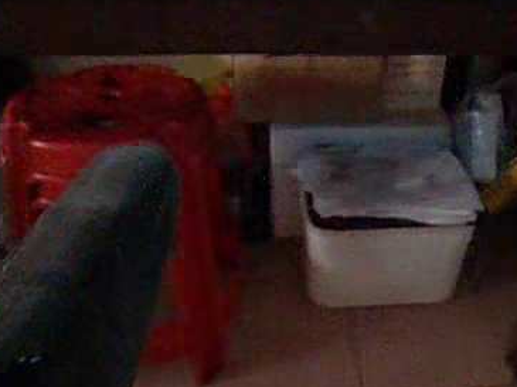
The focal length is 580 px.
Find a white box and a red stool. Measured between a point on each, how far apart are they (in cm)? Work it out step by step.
White box: pixel (368, 267), depth ≈ 106.3 cm
Red stool: pixel (72, 116), depth ≈ 82.7 cm
Gap in the image plane ≈ 51.5 cm
Depth gap = 106.3 - 82.7 = 23.6 cm
Distance = √(gap in the image plane² + depth gap²) = √(51.5² + 23.6²) = 56.6 cm
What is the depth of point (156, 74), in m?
0.944
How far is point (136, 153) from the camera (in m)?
0.092
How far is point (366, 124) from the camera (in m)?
1.167
